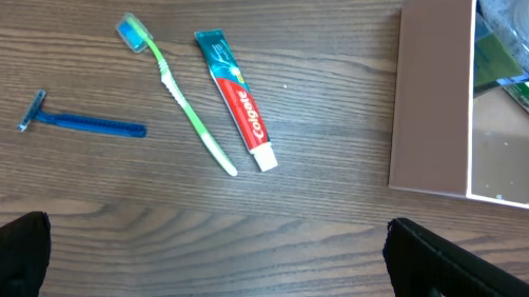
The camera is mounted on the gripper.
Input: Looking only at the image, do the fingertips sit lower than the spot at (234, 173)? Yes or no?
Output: Yes.
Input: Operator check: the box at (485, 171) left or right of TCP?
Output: Right.
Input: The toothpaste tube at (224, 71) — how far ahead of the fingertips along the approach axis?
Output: 0.23 m.
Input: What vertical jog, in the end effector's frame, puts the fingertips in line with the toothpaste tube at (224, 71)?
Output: Down: 0.04 m.
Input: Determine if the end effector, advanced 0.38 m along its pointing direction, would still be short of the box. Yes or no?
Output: No.
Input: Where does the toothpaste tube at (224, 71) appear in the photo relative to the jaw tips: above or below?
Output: Above.
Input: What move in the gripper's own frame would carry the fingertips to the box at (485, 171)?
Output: Right: 0.25 m, down: 0.12 m and forward: 0.19 m.
